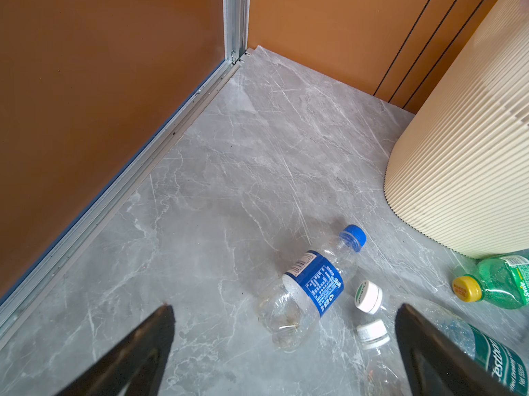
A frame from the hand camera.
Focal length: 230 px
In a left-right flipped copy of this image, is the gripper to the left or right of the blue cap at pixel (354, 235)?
Right.
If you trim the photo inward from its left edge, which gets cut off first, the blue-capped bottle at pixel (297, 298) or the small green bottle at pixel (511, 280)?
The blue-capped bottle.
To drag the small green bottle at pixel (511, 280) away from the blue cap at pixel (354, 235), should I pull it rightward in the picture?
Yes.
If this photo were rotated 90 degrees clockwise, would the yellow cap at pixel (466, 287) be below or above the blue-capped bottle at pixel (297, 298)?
Below.
